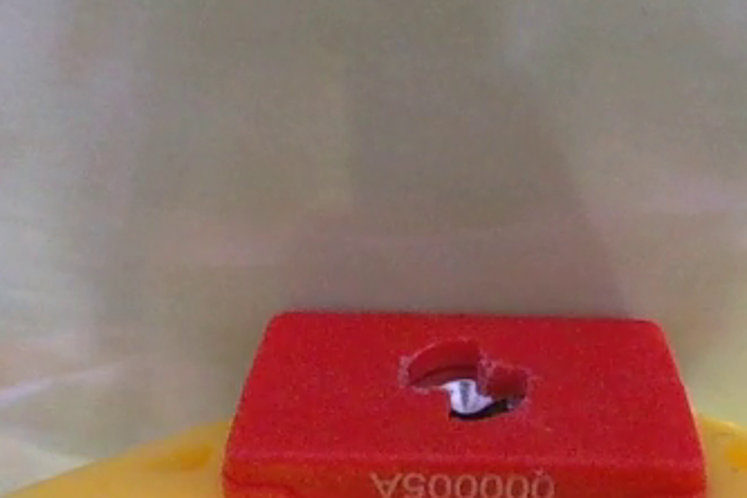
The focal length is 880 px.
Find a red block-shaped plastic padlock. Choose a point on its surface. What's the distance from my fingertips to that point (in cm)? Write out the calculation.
Where the fingertips would meet: pixel (461, 409), depth ~ 9.5 cm
Red block-shaped plastic padlock: pixel (467, 492), depth ~ 6.9 cm
Ahead = object depth - fingertip depth = 6.9 - 9.5 = -2.6 cm
Right of the fingertips ~ 0.0 cm
Down from the fingertips ~ -0.2 cm
Distance = sqrt(ahead**2 + right**2 + down**2) = sqrt((-2.6)**2 + 0.0**2 + (-0.2)**2) = 2.6 cm
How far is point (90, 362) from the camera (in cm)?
9.0
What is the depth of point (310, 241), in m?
0.08
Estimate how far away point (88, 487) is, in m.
0.07
